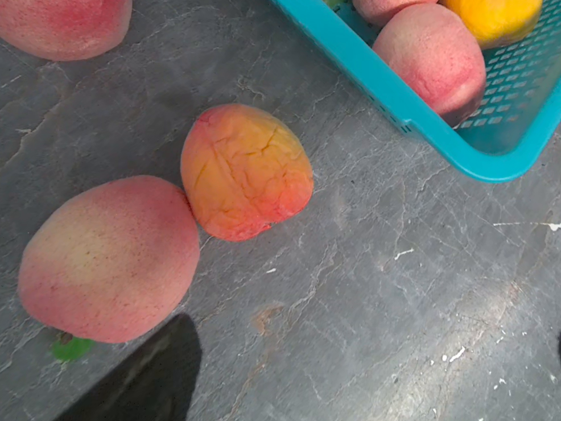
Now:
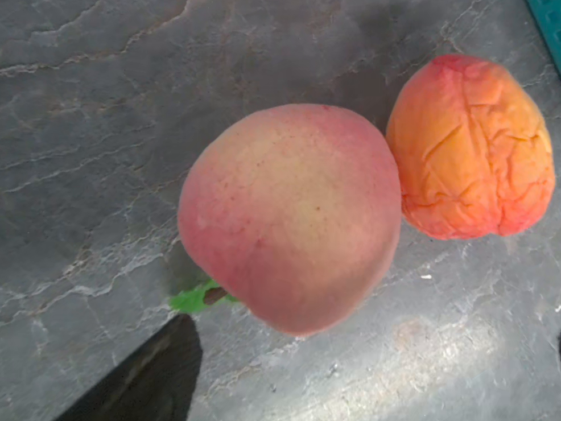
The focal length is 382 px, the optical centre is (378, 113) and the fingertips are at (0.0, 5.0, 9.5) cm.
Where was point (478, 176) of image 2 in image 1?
[227, 189]
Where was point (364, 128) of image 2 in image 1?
[144, 186]
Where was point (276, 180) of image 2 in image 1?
[56, 245]
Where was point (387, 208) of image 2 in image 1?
[153, 235]
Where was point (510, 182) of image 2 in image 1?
[250, 185]
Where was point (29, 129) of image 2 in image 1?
out of view
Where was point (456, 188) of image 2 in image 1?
[216, 202]
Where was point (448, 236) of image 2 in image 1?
[237, 236]
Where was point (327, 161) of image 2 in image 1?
[95, 220]
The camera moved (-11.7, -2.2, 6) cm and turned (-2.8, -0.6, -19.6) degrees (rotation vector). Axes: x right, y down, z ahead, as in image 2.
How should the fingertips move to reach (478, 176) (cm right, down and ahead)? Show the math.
Same point in image 1: (227, 189)
Lens distortion: small
Without the rotation = (227, 189) rotated by (2.8, 0.6, 19.6) degrees = (219, 116)
Disparity in x = 219 - 478 = -259 px
Pixels from centre = 219 - 378 = -159 px
Depth = (focal length * move right - pixels from centre * move ahead) / disparity = (382 * (-11.7) - (-159) * 6) / (-259) = (-4469.4 - (-954)) / (-259) = -3515.4 / (-259) = 13.6 cm
Right of the camera = (x - centre x) * depth / focal length = (478 - 378) * 13.6 / 382 = 3.6 cm
Down from the camera = (y - centre y) * depth / focal length = (176 - 113) * 13.6 / 382 = 2.2 cm
From the fingertips = (right, down, depth) - fingertips = (3.6, 2.2, 13.6) - (0.0, 5.0, 9.5) = (3.6, -2.8, 4.1) cm
Between the fingers? no
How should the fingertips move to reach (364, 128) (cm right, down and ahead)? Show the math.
Same point in image 1: (144, 186)
Lens distortion: small
Without the rotation = (144, 186) rotated by (2.8, 0.6, 19.6) degrees = (142, 86)
Disparity in x = 142 - 364 = -222 px
Pixels from centre = 142 - 378 = -236 px
Depth = (focal length * move right - pixels from centre * move ahead) / disparity = (382 * (-11.7) - (-236) * 6) / (-222) = (-4469.4 - (-1416)) / (-222) = -3053.4 / (-222) = 13.8 cm
Right of the camera = (x - centre x) * depth / focal length = (364 - 378) * 13.8 / 382 = -0.5 cm
Down from the camera = (y - centre y) * depth / focal length = (128 - 113) * 13.8 / 382 = 0.5 cm
From the fingertips = (right, down, depth) - fingertips = (-0.5, 0.5, 13.8) - (0.0, 5.0, 9.5) = (-0.5, -4.5, 4.3) cm
Between the fingers? no
